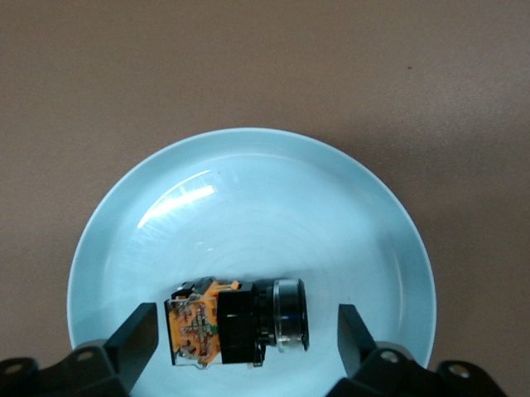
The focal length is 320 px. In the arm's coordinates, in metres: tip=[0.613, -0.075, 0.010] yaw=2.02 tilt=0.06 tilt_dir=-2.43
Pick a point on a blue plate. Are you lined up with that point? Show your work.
Blue plate: pixel (238, 203)
Where the gripper would land: (247, 323)
Error right in the image ≈ -0.004 m
Error up in the image ≈ 0.062 m
Image right, in the arm's axes = (cos(yaw), sin(yaw)) = (cos(2.02), sin(2.02)) = (-0.434, 0.901)
Image up, in the arm's axes = (-sin(yaw), cos(yaw)) = (-0.901, -0.434)
Move = error right × image right + error up × image up = -0.004 × (-0.434, 0.901) + 0.062 × (-0.901, -0.434) = (-0.054, -0.031) m
Target = tip + move = (0.613, -0.075) + (-0.054, -0.031) = (0.559, -0.106) m
Length of the move = √((-0.054)² + (-0.031)²) = 0.062 m
Lined up (within 0.02 m)? 0.062 ≥ 0.02, so no
